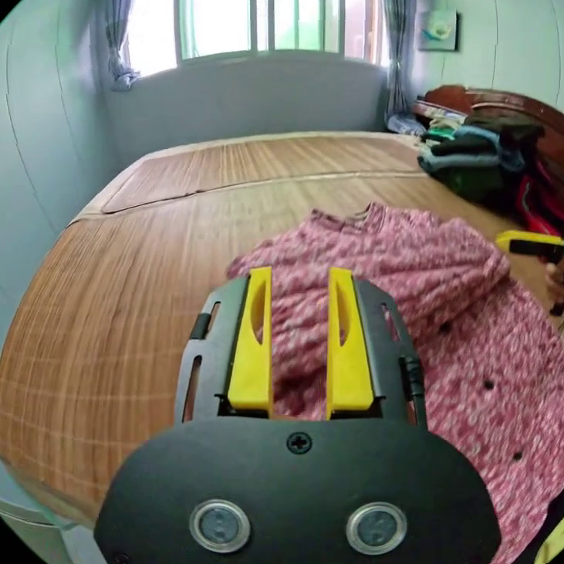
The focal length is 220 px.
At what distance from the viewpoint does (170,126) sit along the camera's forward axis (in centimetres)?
148.0

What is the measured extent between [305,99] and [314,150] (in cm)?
124.2

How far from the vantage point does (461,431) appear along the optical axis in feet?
0.515

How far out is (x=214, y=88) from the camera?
4.403ft

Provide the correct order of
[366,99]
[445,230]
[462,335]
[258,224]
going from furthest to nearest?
[366,99], [258,224], [445,230], [462,335]

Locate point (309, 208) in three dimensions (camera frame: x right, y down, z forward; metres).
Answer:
(0.069, -0.185, 0.528)

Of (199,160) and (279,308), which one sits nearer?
(279,308)

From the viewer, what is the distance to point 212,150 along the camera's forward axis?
3.230 feet

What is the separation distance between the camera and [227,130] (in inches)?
64.18

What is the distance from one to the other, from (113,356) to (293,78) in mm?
2215

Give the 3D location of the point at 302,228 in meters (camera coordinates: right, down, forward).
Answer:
(0.039, -0.104, 0.416)

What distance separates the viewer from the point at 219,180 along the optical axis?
26.97 inches

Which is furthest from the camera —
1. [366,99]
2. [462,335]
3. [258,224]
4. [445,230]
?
[366,99]

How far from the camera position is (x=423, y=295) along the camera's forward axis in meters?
0.237

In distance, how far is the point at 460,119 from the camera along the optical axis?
649 millimetres

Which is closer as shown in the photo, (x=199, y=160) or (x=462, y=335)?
(x=462, y=335)

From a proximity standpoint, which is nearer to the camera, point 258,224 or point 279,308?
point 279,308

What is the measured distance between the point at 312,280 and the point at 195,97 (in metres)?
2.049

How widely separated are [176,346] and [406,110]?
8.202 ft

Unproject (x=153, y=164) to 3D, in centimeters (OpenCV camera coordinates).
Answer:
(-66.9, -58.5, 90.8)

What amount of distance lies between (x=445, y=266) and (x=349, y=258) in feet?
0.493

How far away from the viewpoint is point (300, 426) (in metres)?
0.050

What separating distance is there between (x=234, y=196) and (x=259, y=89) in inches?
64.00
